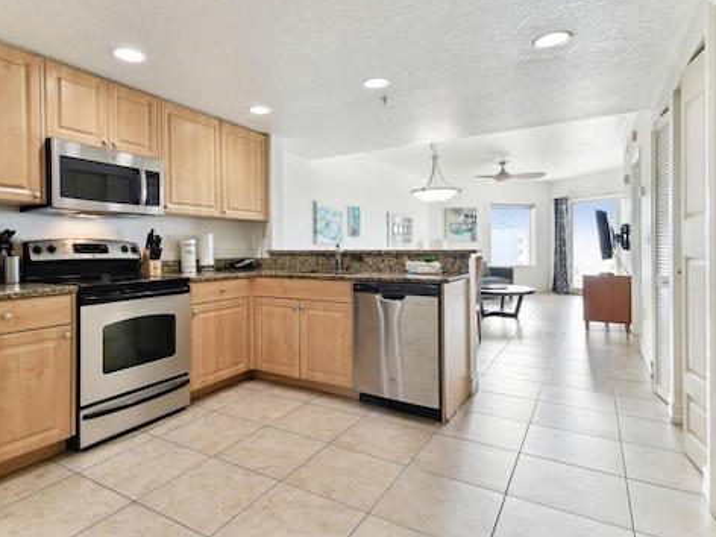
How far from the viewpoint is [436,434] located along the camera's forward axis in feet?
8.58

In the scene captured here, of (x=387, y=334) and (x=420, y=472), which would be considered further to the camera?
(x=387, y=334)

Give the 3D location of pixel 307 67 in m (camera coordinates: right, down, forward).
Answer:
(-0.32, -1.24, 2.58)

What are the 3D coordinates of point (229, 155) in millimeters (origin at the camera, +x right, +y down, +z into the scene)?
(-1133, -992, 3611)

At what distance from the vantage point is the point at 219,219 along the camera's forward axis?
3764 millimetres

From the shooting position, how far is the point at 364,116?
3.57 m

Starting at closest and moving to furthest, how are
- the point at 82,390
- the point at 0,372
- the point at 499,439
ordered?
1. the point at 0,372
2. the point at 82,390
3. the point at 499,439

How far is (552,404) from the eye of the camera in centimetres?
314

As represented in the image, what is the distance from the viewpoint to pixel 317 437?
250 centimetres

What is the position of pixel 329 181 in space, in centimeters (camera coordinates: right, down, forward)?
(-40, -118, 572)

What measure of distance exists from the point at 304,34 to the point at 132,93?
1.39m

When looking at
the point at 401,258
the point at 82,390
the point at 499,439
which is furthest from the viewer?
the point at 401,258

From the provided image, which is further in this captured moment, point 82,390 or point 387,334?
point 387,334

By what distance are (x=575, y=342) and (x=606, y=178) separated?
5144 millimetres

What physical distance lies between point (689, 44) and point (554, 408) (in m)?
2.22

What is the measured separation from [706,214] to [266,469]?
2283 millimetres

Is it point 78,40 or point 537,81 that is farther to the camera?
point 537,81

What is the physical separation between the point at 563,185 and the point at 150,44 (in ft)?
30.1

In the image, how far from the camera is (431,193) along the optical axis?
238 inches

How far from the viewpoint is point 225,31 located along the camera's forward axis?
6.84ft

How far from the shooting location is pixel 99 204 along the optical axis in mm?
2519

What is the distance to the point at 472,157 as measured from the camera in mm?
6733

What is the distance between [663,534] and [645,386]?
207 centimetres
